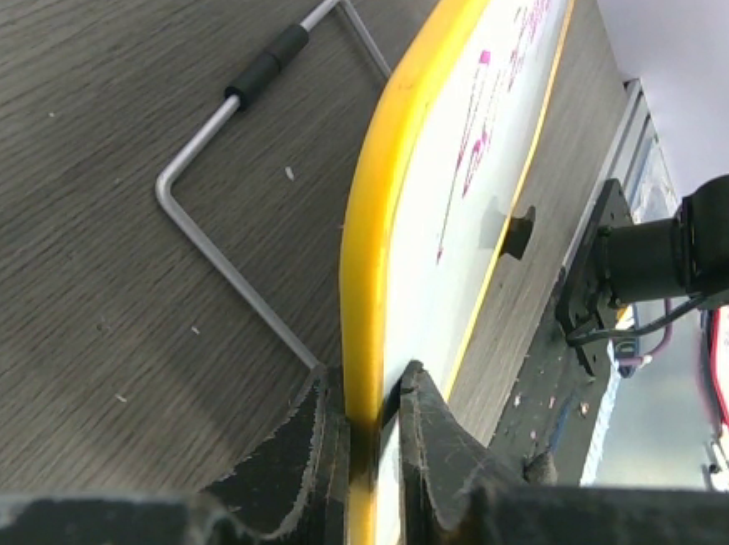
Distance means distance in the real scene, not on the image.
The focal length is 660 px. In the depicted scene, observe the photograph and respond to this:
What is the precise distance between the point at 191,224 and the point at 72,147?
4.4 cm

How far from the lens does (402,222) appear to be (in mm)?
88

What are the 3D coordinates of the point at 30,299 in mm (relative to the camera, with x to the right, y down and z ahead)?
(-91, 7, 181)

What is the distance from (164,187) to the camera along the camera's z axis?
0.218 metres

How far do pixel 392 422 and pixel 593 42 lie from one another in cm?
60.1

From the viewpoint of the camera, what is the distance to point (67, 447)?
0.181 metres

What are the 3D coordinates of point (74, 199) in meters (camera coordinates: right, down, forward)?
(-0.085, -0.021, 0.196)

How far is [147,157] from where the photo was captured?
21.8 cm

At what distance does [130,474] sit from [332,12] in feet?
0.723

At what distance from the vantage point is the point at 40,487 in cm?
17.4

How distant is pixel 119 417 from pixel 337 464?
0.386ft

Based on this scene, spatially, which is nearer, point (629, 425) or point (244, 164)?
point (244, 164)

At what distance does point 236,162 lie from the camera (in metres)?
0.247

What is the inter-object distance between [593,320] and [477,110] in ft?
1.275

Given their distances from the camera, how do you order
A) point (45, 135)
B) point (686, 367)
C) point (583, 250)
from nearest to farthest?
point (45, 135), point (583, 250), point (686, 367)

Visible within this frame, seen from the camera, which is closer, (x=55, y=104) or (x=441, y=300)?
(x=441, y=300)

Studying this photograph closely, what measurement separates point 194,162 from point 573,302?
0.314 meters

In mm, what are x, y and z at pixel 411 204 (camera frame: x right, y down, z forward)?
(6, -9, 90)

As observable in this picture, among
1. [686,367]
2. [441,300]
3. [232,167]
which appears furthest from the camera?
[686,367]

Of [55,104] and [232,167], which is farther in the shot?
[232,167]

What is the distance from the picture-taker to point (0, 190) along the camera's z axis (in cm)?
18.0

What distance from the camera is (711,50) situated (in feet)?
2.209

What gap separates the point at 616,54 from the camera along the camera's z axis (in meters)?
0.711
